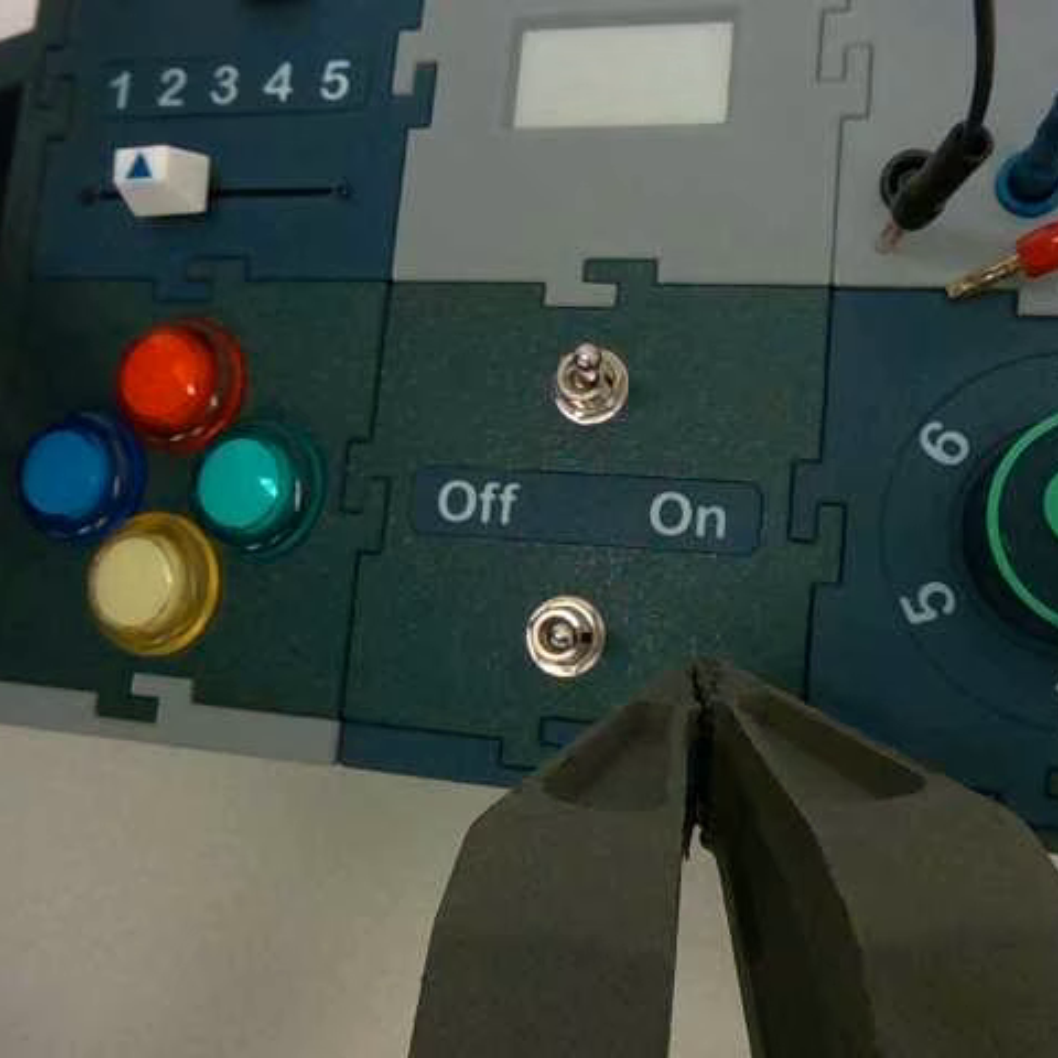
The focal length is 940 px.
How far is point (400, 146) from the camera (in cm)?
21.8
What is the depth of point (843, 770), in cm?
9.5
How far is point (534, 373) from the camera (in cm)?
20.6
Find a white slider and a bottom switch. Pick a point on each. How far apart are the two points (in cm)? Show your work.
White slider: at (170, 177), depth ≈ 21.4 cm
Bottom switch: at (563, 640), depth ≈ 19.6 cm
Difference in the image plane ≈ 13.8 cm
Depth difference = 21.4 - 19.6 = 1.8 cm
Straight-line distance = √(difference in the image plane² + depth difference²) = √(13.8² + 1.8²) = 13.9 cm
